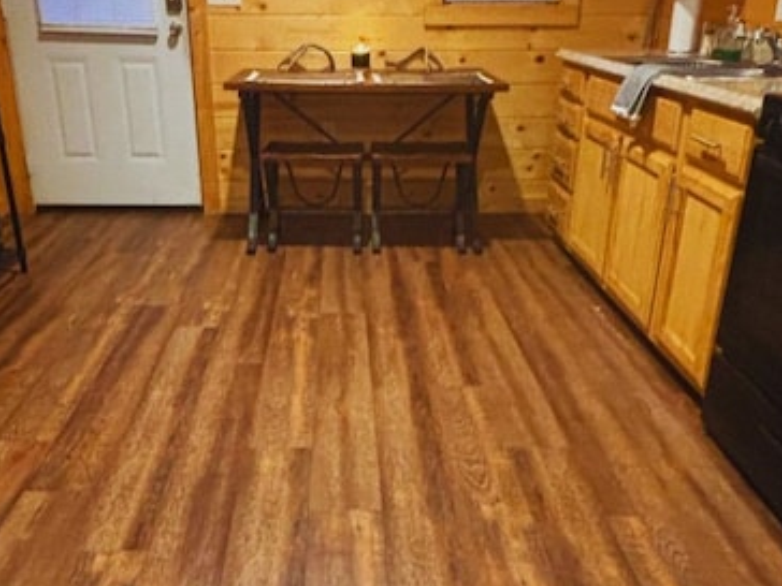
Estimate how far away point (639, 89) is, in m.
2.42
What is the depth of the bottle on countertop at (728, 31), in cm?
289.0
